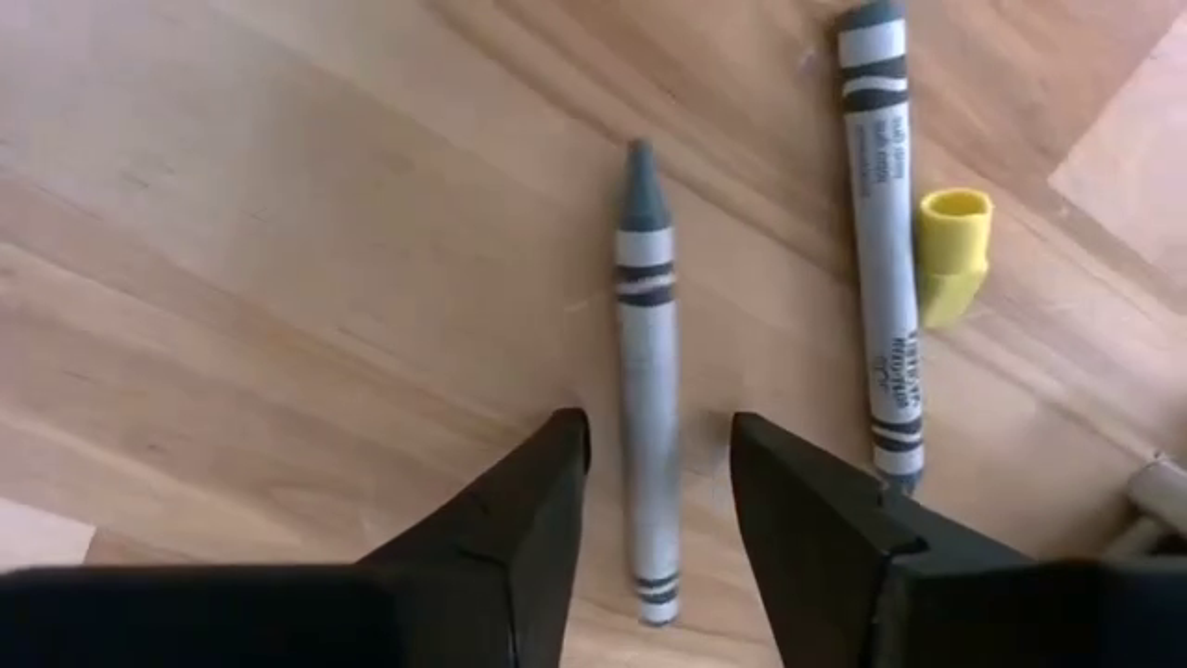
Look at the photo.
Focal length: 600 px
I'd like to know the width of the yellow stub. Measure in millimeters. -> 10
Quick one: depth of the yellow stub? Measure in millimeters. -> 87
